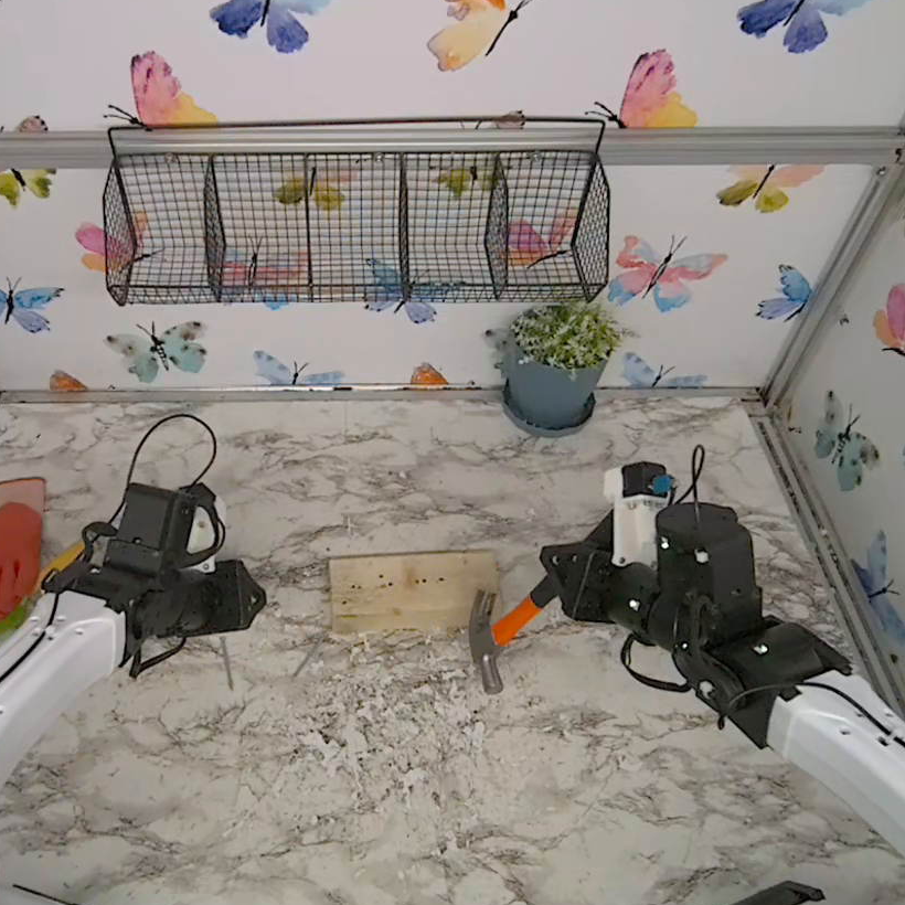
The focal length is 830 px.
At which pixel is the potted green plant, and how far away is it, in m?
(561, 351), 1.091 m
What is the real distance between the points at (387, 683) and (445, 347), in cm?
51.8
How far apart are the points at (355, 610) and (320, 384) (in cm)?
43.1
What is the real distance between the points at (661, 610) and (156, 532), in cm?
41.8
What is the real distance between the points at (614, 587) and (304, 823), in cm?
40.0
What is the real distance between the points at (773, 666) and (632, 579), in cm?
14.5
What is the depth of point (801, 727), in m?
0.543
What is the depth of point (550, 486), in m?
1.130
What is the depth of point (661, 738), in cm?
90.8
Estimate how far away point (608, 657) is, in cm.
97.0
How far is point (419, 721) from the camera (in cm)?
92.0
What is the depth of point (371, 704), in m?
0.931
